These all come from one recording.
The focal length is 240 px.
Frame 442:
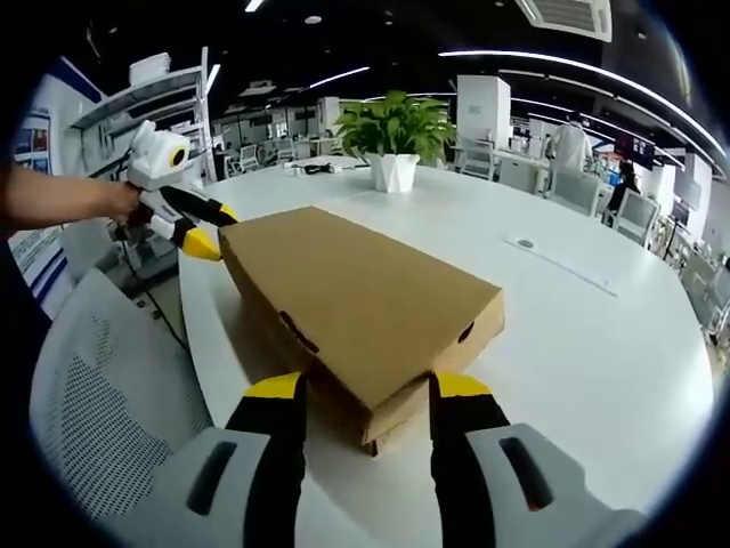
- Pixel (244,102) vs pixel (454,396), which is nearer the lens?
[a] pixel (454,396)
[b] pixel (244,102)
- [a] pixel (454,396)
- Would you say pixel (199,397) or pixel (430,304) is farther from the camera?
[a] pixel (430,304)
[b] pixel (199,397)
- [b] pixel (199,397)
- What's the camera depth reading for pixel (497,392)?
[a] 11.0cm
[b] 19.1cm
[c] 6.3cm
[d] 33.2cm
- [b] 19.1cm
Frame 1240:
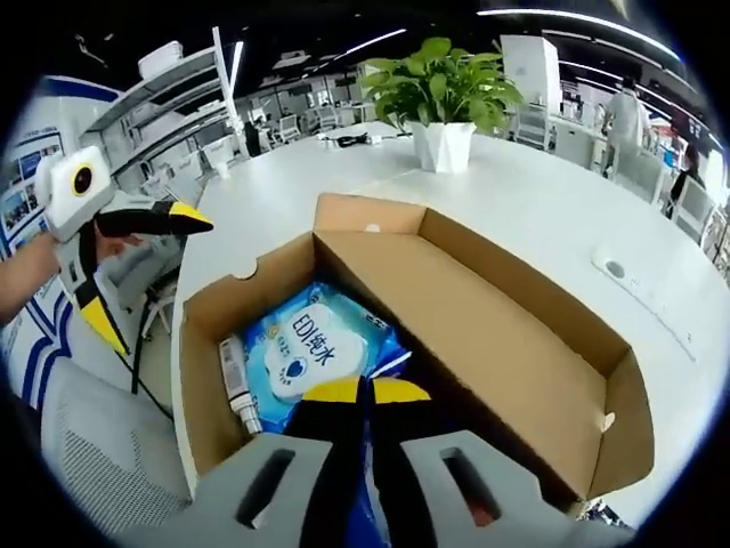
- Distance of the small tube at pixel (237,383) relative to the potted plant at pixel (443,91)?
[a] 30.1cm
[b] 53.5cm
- [b] 53.5cm
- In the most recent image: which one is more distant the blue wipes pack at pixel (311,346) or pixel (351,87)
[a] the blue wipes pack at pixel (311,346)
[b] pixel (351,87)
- [b] pixel (351,87)
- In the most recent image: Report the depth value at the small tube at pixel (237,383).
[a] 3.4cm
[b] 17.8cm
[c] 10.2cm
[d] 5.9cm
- [b] 17.8cm
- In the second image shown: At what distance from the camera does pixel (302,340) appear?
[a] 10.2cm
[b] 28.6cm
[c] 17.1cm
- [c] 17.1cm
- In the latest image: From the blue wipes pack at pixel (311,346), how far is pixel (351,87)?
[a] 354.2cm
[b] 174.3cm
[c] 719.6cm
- [c] 719.6cm
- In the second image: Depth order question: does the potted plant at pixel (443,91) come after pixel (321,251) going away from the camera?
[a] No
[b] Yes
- [b] Yes
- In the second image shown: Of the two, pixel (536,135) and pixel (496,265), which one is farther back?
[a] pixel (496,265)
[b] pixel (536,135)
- [b] pixel (536,135)
